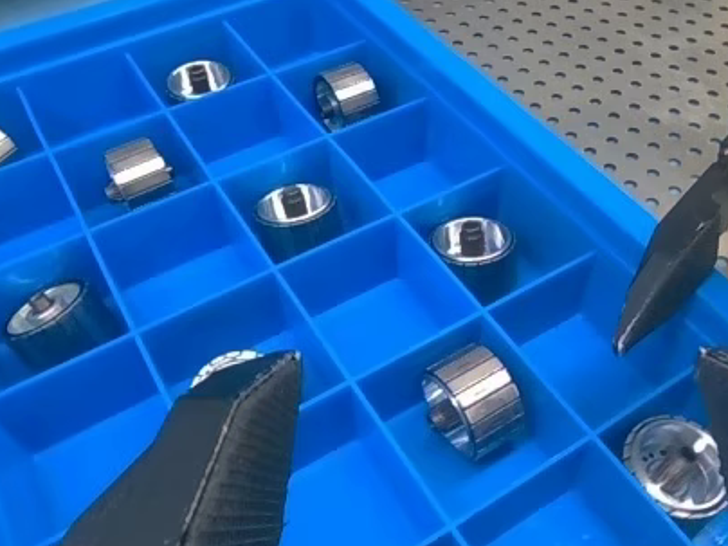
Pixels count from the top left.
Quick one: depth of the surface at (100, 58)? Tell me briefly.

Its depth is about 13.9 inches.

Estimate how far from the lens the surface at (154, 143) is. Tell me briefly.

12.9 inches from the camera.

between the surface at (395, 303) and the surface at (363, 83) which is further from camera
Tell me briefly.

That's the surface at (363, 83).

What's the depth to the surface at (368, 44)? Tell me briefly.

Its depth is about 13.8 inches.

